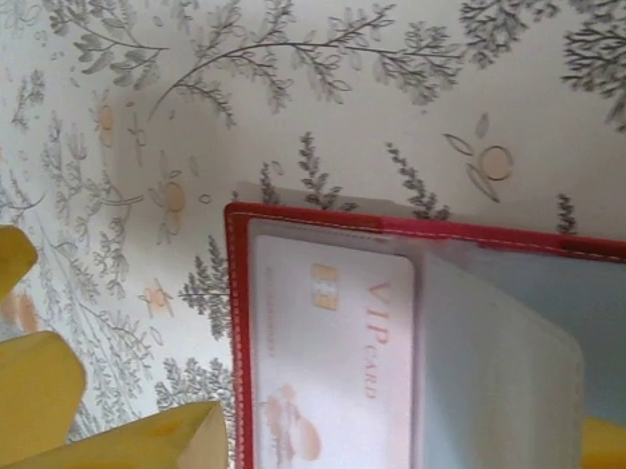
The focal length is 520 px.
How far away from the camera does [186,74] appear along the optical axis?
18.1 centimetres

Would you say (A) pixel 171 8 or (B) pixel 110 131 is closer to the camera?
(A) pixel 171 8

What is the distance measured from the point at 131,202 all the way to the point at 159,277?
0.112ft

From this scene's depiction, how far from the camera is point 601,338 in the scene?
0.312 ft

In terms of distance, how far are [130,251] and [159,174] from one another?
0.043 m

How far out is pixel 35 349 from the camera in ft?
0.356

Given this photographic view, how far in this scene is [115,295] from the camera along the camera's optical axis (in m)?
0.241

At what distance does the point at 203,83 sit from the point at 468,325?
0.392ft

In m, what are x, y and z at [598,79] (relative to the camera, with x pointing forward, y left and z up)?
(0.092, -0.053, 0.029)

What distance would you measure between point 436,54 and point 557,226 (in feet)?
0.152

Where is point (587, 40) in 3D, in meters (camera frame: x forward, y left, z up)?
(0.093, -0.051, 0.036)

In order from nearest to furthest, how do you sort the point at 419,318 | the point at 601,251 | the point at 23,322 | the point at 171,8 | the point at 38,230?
the point at 601,251
the point at 419,318
the point at 171,8
the point at 38,230
the point at 23,322

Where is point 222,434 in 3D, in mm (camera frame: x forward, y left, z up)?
(95, 16, -36)

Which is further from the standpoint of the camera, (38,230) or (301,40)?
(38,230)

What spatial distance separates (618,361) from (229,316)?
0.123m

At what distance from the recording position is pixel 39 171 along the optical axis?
285mm

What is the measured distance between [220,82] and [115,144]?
0.076 meters

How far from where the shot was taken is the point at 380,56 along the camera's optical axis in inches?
4.92

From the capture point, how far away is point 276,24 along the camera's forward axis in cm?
14.8

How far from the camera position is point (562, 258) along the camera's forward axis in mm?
98

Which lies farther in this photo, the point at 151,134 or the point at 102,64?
the point at 102,64

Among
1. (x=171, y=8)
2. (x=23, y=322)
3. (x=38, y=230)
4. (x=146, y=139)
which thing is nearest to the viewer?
(x=171, y=8)

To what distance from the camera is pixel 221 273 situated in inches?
7.17
